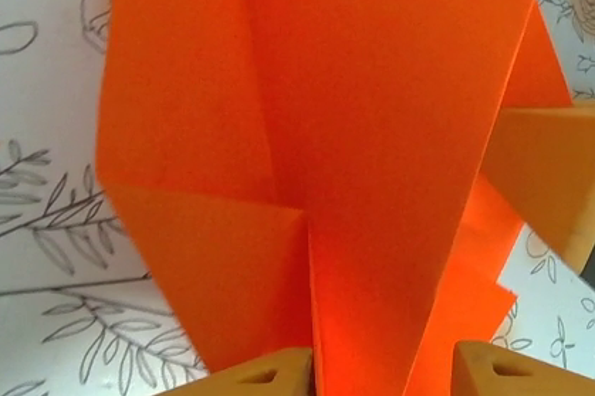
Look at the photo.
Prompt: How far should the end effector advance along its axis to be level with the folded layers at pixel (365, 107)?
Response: 0.7 in

